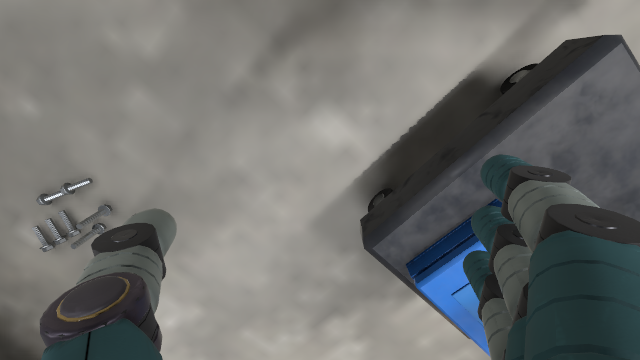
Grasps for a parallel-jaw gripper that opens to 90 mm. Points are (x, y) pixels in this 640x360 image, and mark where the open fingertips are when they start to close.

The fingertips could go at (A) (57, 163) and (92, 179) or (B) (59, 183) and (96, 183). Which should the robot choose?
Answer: B

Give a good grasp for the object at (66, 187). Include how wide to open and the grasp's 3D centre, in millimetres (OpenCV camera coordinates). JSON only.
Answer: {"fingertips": [[52, 181], [87, 196]], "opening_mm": 75, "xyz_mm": [-552, 20, 628]}

